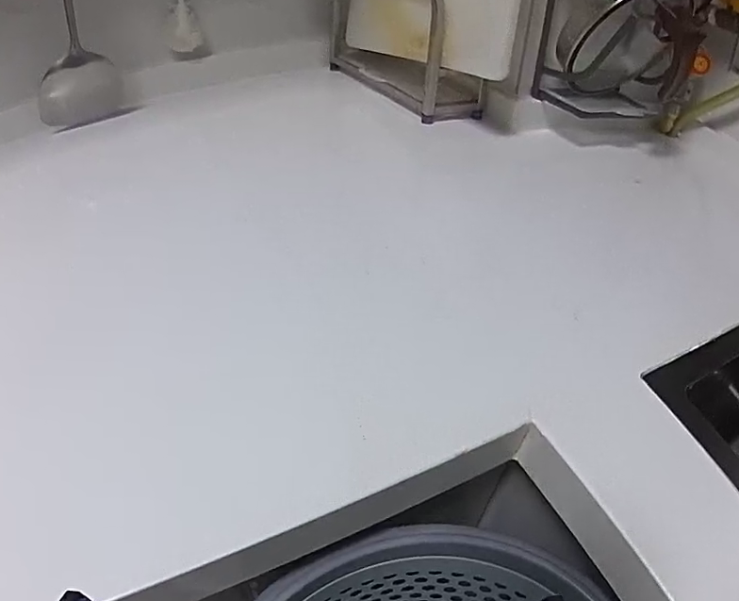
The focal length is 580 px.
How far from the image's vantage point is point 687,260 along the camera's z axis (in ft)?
1.55

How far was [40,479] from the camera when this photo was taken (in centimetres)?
24.9

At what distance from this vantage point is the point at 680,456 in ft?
0.98

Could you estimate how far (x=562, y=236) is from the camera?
0.47 m

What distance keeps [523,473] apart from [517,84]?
44.6cm

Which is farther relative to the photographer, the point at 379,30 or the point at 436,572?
the point at 379,30

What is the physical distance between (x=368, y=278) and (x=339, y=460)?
0.487 feet

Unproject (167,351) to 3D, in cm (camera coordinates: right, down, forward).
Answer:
(-11.8, 2.7, 32.4)

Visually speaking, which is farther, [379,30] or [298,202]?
[379,30]

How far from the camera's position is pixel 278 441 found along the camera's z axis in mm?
282

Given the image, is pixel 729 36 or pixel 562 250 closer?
pixel 562 250

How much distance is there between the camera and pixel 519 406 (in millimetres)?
316

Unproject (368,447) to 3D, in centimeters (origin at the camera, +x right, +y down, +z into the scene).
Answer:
(0.0, 7.4, 28.4)

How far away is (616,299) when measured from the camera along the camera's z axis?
408mm

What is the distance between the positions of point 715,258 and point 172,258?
0.48 metres

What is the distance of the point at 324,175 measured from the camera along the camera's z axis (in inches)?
19.87

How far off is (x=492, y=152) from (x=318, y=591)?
45.3cm
